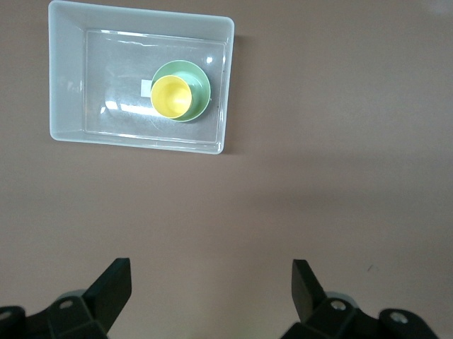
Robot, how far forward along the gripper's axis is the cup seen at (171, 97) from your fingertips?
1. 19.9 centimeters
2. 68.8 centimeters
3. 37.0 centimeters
3. 37.0 centimeters
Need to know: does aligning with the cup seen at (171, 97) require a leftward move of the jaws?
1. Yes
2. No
1. Yes
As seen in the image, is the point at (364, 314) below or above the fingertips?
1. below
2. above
1. below
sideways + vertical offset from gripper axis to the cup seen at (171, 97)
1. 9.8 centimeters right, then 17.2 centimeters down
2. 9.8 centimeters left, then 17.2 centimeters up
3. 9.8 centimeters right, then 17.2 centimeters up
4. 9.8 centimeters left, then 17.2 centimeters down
2. 9.8 centimeters left, then 17.2 centimeters up
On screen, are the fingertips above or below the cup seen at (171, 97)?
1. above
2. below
2. below
